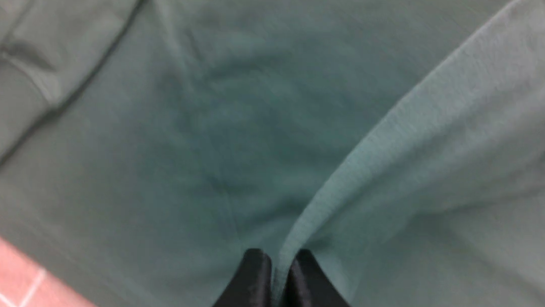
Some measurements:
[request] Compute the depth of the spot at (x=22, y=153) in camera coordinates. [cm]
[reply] The spot at (x=22, y=153) sits about 23.2cm away.
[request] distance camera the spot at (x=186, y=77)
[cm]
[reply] The camera is 22.0cm from the spot at (x=186, y=77).
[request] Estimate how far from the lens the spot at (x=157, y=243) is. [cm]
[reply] Somewhere near 23.3cm.
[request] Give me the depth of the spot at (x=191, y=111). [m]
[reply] It's roughly 0.222m from the lens.
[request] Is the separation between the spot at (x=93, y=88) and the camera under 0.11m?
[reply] no
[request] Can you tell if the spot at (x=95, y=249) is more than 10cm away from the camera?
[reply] yes
